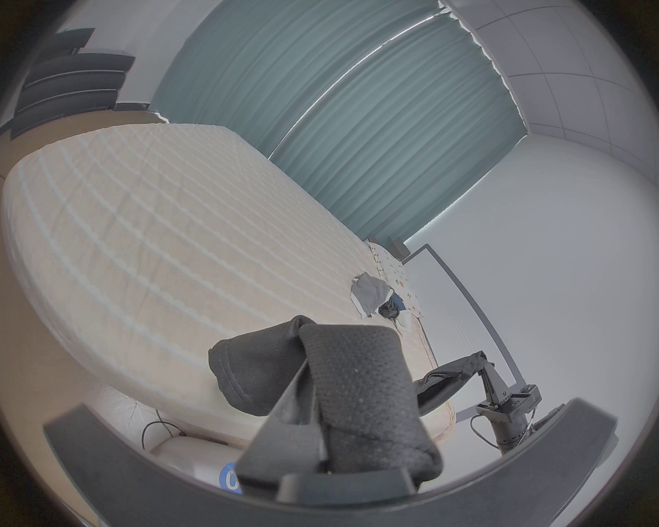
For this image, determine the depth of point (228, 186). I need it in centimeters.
61.1 centimeters

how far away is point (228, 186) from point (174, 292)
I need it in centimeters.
50.5 centimeters

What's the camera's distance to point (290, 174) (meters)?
1.605 meters

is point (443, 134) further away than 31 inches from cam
yes

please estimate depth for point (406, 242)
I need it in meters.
1.980 meters

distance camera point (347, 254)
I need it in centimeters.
109.5 centimeters

